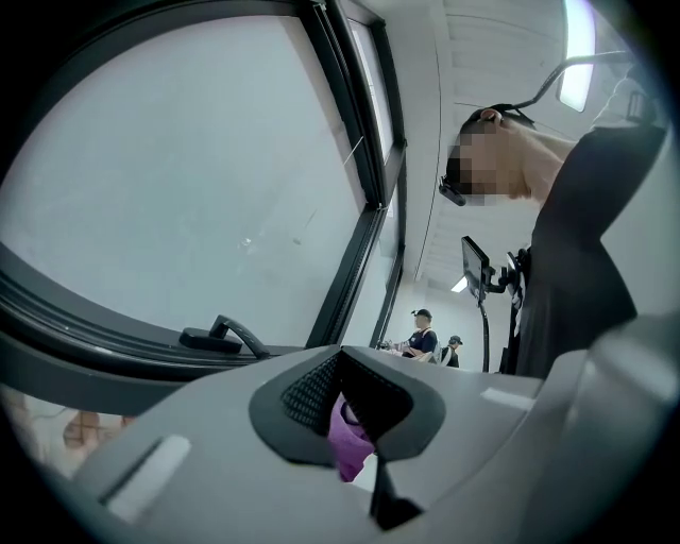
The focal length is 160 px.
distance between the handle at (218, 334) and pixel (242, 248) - 17.2 cm
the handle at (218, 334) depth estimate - 24.2 cm
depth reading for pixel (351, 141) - 50.1 cm
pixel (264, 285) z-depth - 35.7 cm
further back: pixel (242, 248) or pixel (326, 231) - pixel (326, 231)
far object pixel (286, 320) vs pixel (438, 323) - pixel (438, 323)
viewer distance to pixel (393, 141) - 106.7 cm
